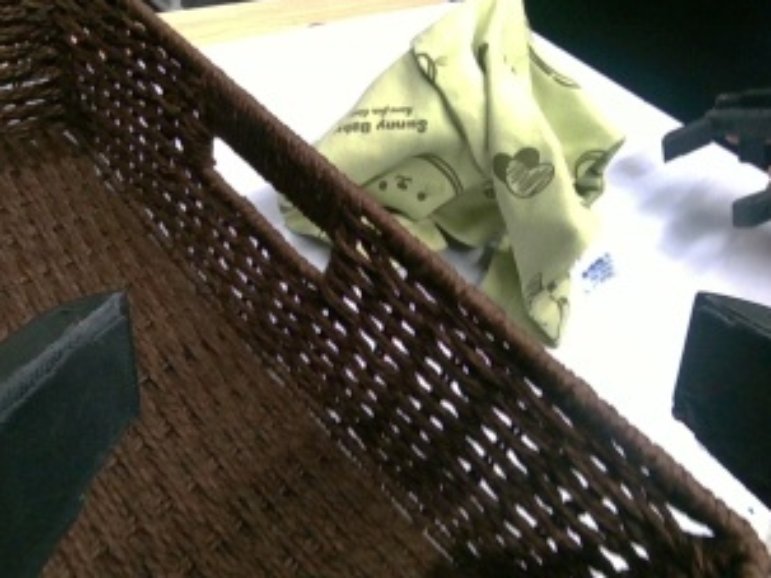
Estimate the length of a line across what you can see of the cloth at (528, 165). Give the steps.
Actual size ~ 13.7 cm
Endpoints: (403, 57), (597, 226)
Size in the image = sqrt((597 - 403)**2 + (226 - 57)**2) = 257 px
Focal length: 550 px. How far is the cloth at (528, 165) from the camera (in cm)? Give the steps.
Depth = focal length * actual size / size in the image = 550 * 13.7 / 257 = 29.3 cm
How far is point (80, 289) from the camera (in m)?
0.27
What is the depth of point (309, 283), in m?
0.23
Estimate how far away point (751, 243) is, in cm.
47.6
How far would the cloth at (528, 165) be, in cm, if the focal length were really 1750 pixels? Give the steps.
Depth = focal length * actual size / size in the image = 1750 * 13.7 / 257 = 93.3 cm
